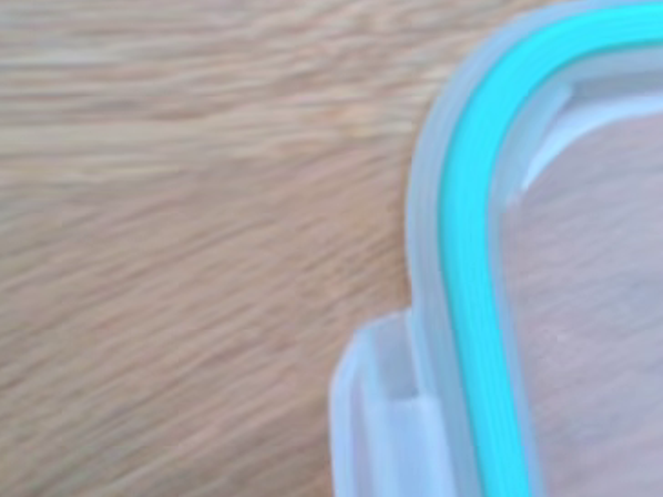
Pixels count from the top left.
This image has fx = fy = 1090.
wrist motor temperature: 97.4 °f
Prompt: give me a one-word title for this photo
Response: lid

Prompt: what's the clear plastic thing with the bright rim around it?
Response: it looks like a lid for a food container.

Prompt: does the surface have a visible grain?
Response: yes, it does

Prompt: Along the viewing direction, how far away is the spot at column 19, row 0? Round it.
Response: about 14 centimeters

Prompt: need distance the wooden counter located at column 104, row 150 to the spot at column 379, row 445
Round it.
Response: about 5 centimeters

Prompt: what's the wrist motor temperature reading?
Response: the wrist motor is reading 97.4 °f.

